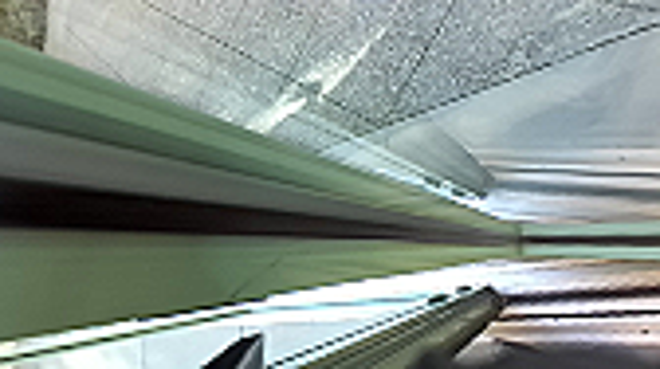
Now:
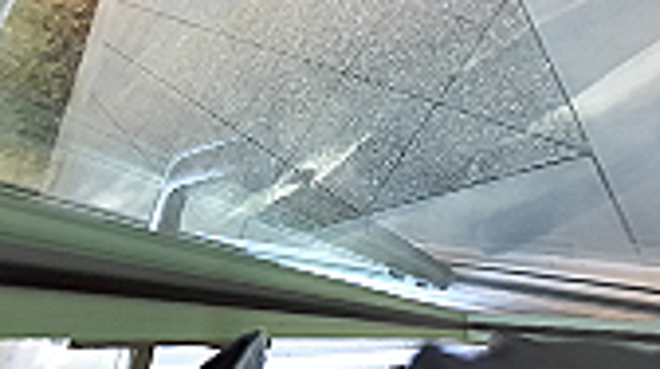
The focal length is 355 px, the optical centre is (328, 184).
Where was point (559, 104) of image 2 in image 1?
out of view
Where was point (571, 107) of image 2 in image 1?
out of view
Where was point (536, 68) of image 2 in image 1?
out of view
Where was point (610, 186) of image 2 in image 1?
out of view
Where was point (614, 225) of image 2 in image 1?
out of view
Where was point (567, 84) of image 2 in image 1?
out of view
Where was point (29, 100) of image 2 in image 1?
out of view
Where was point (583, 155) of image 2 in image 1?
out of view
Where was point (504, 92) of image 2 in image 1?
out of view
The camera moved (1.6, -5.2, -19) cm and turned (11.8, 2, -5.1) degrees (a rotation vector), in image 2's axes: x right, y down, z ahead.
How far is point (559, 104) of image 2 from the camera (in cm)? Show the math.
Match in image 1: out of view, so can't triangulate
Depth by eye: about 98.4 cm
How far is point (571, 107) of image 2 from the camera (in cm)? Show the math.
Match in image 1: out of view, so can't triangulate
Depth by eye: about 96.7 cm
